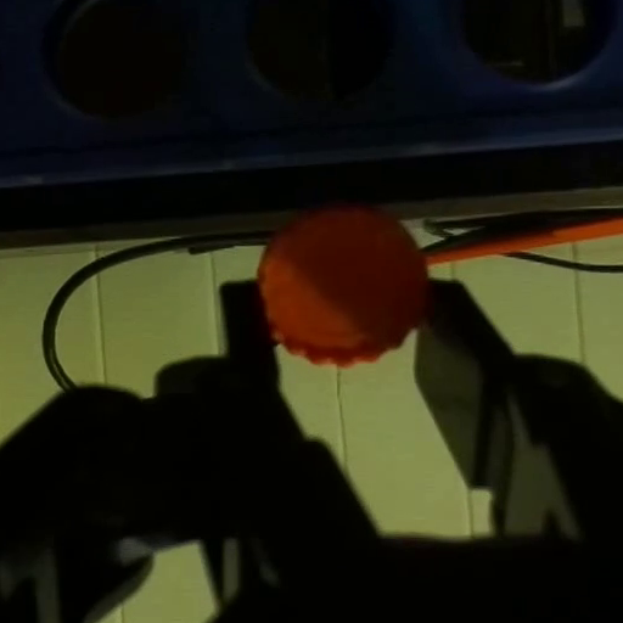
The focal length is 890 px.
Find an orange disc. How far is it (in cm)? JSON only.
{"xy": [341, 270], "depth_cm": 15.5}
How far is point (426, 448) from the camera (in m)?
0.606
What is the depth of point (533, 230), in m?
0.391
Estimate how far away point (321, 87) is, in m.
0.153
